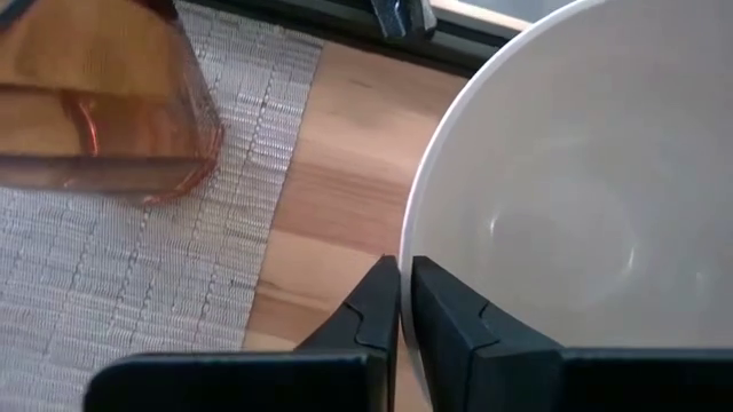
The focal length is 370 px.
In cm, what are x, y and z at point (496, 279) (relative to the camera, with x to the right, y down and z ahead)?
(4.5, 2.6, 13.4)

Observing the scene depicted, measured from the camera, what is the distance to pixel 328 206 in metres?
0.166

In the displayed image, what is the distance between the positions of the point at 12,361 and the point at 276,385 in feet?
0.578

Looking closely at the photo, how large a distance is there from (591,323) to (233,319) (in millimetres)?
139

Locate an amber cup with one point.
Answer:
(103, 92)

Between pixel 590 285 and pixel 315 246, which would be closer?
pixel 590 285

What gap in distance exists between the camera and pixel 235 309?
155 millimetres

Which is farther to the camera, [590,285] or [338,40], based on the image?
[338,40]

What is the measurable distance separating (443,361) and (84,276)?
0.506 feet

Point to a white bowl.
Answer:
(572, 228)

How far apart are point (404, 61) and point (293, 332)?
135mm

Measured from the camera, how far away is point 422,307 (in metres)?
0.089

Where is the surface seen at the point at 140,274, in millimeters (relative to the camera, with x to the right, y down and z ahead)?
(-96, 28, 154)

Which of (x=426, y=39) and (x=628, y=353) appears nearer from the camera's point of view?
(x=628, y=353)

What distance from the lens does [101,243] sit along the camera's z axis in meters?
0.155

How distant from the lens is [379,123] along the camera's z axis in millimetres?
175

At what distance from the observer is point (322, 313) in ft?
0.518

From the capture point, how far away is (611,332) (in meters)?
0.135

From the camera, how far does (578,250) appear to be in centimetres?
13.7
